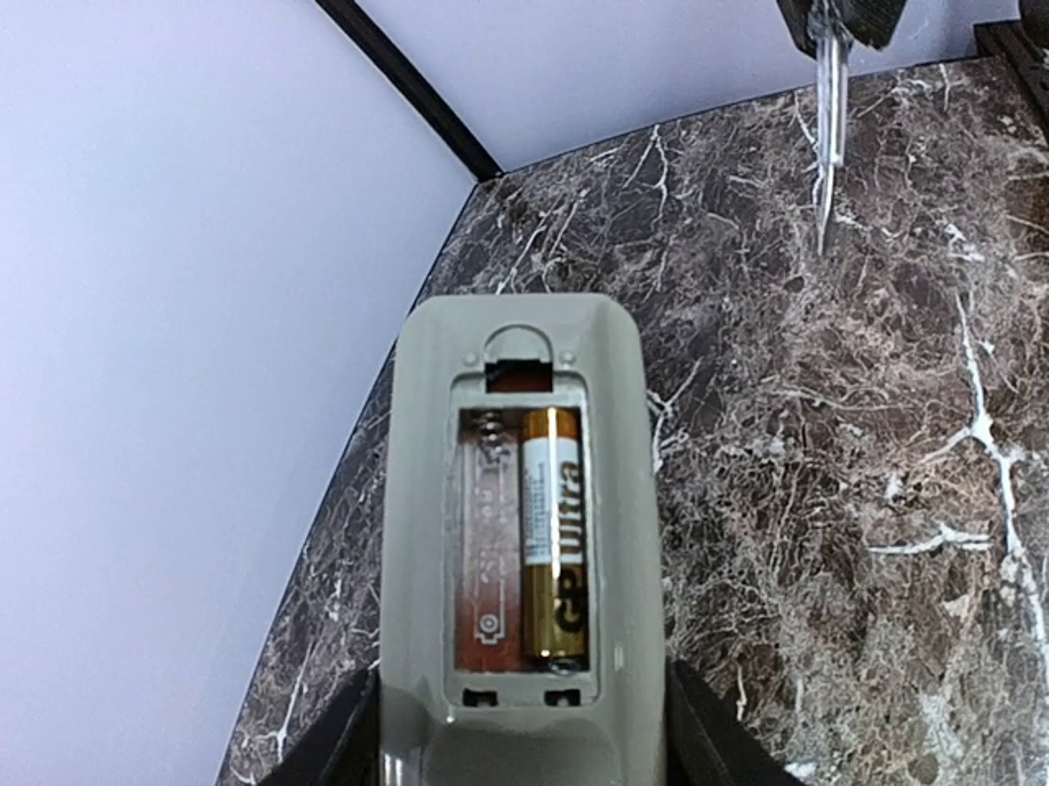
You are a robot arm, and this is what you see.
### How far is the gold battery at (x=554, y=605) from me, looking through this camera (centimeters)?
Around 8.5 cm

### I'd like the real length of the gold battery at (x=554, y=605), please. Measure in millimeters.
Around 44 mm

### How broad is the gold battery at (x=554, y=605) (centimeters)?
Around 1.0 cm

